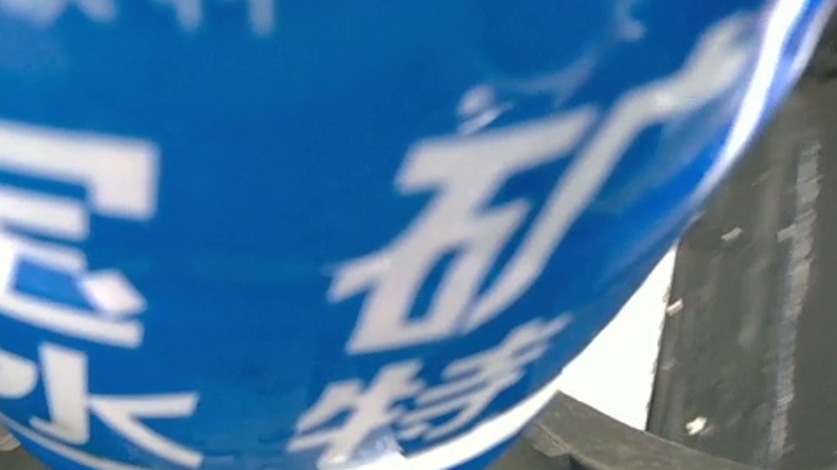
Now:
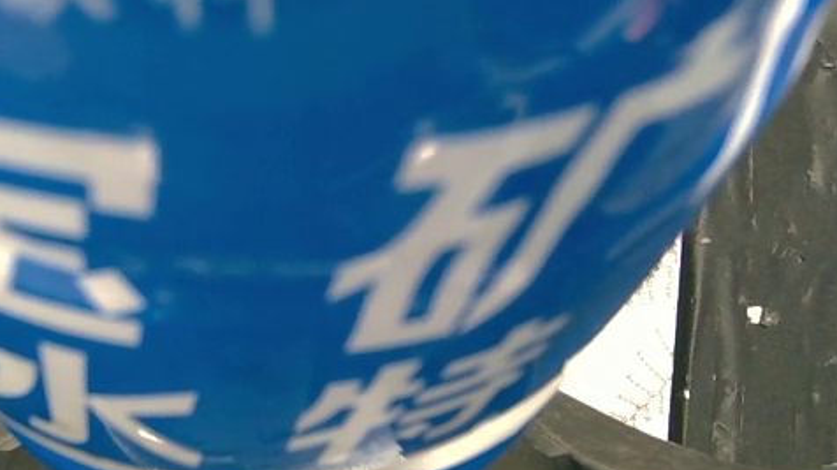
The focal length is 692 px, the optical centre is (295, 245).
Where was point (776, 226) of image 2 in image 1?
[717, 365]
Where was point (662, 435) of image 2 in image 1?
out of view
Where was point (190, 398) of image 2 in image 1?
on the gripper
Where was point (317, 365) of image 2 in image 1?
on the gripper
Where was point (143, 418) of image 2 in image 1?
on the gripper
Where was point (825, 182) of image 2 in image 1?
[752, 341]
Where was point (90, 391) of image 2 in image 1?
on the gripper
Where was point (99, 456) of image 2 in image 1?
on the gripper
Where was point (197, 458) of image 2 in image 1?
on the gripper
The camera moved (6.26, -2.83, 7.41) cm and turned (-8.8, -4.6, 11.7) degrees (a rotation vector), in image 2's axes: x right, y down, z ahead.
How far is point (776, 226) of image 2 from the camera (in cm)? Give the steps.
Match in image 1: (717, 365)
Lens distortion: small
Corrected for the turn = (717, 365) rotated by (8.8, 4.6, -11.7) degrees = (800, 164)
Disparity in y = 164 - 226 = -62 px
Pixels from centre = 164 - 245 = -81 px
Depth = (focal length · move down - pixels from centre · move ahead) / disparity = (692 · (-2.83) - (-81) · 7.41) / (-62) = (-1958.36 - (-600.21)) / (-62) = -1358.15 / (-62) = 21.9 cm
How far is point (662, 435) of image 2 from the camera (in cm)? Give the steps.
Match in image 1: out of view, so can't triangulate
Depth by eye ≈ 20.6 cm
